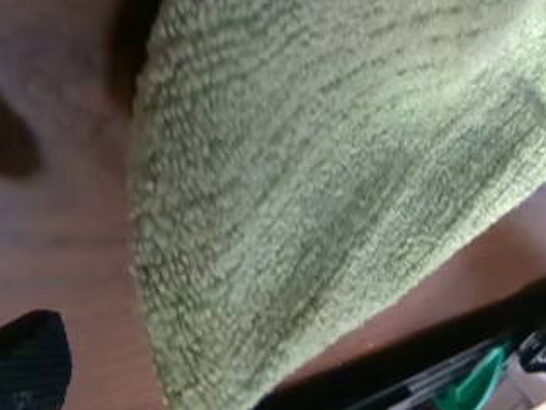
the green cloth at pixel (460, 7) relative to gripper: 1.3 in to the right, 1.8 in up, 2.2 in forward
